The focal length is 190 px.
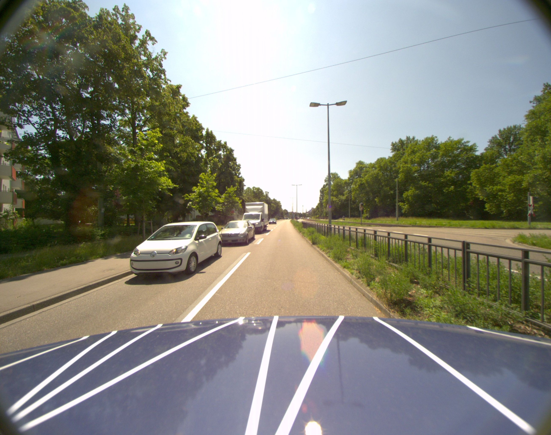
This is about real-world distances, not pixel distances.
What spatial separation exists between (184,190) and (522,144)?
58.8 metres

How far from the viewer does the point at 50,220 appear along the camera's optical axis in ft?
209

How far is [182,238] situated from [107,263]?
111 inches

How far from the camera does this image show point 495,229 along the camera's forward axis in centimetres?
1934

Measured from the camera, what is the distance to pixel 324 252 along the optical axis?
7735mm

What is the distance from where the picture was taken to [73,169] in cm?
1029

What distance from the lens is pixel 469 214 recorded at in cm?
4873

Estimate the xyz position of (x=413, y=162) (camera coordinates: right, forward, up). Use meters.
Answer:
(39.02, 55.16, 16.21)

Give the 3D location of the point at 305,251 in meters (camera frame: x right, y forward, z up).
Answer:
(1.38, 9.11, -1.51)

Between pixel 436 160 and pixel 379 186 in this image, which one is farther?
pixel 379 186

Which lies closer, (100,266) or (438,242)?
(100,266)

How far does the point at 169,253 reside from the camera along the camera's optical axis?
509 centimetres

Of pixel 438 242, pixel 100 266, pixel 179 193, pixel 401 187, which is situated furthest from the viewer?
pixel 401 187

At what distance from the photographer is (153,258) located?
16.3 feet

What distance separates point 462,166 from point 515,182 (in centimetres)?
2832

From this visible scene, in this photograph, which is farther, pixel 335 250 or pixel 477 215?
pixel 477 215

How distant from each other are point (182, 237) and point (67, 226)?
929 cm

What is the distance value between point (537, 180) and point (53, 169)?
5857 centimetres

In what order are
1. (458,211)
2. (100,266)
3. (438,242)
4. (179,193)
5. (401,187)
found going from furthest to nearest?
1. (401,187)
2. (458,211)
3. (179,193)
4. (438,242)
5. (100,266)

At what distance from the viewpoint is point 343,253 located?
691 centimetres

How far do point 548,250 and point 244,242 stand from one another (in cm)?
1380

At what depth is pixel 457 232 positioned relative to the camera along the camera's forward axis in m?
17.5

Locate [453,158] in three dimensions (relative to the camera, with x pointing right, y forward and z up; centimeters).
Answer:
(4573, 4995, 1586)
